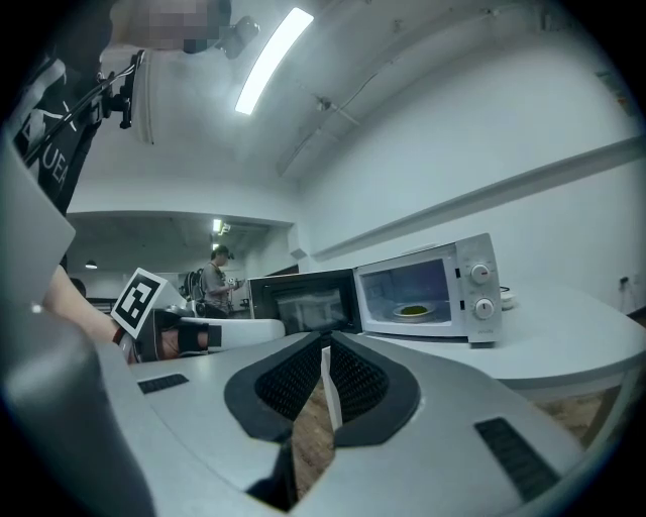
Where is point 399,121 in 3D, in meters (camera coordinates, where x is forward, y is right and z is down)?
(1.335, 0.898, -1.579)

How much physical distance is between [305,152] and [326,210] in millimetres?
1087

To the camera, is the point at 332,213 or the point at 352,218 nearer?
the point at 352,218

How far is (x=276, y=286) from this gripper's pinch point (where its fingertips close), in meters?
0.316

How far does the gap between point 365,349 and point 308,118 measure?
2.619m

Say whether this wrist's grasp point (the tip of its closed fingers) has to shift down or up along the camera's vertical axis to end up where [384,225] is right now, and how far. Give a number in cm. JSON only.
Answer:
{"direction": "up", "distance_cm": 39.7}

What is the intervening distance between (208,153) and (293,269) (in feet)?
8.695

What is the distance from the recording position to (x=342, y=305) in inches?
19.88

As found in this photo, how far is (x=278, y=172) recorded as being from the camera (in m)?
2.681

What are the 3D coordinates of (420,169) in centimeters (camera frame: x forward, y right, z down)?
(125.9, 98.1, -87.3)

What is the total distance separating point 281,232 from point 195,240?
2891mm

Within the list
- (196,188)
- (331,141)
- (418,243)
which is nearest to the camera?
(418,243)

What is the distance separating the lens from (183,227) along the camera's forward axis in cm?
317.4

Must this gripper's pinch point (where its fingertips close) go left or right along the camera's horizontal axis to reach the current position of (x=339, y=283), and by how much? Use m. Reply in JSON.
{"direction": "right", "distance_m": 0.064}

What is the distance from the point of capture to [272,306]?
38.5cm

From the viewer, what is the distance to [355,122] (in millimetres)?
1740

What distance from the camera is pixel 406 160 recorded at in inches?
53.53

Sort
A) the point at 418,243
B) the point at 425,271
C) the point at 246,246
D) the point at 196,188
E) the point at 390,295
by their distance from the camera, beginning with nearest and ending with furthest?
the point at 425,271 → the point at 390,295 → the point at 418,243 → the point at 196,188 → the point at 246,246

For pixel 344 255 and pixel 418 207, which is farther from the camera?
pixel 344 255

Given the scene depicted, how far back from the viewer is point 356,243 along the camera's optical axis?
2.085 m

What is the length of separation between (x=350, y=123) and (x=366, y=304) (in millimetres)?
2477

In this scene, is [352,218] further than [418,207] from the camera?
Yes

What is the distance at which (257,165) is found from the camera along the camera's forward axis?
2426 mm

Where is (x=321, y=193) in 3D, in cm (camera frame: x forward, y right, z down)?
(244.0, -2.1, -104.5)

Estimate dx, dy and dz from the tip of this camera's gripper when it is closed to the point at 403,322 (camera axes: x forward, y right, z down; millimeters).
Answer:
(310, 255, 153)

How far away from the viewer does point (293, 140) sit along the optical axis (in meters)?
2.112

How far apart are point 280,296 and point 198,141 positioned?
2.784 meters
